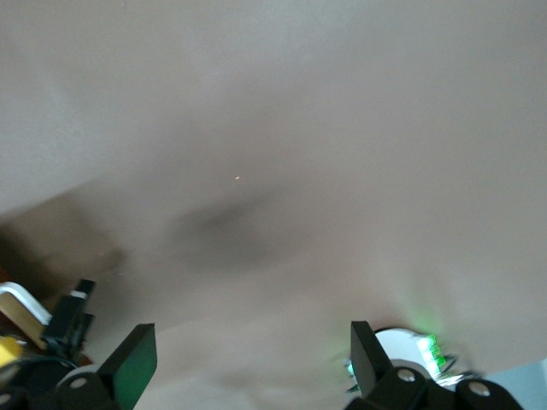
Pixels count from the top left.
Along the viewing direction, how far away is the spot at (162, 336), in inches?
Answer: about 28.8 in
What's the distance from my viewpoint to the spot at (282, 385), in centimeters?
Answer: about 80.5 cm
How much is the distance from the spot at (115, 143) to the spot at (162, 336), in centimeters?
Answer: about 43.6 cm
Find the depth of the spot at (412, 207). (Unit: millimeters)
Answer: about 602 mm
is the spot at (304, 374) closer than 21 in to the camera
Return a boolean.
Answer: false
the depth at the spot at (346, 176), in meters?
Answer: about 0.576 m
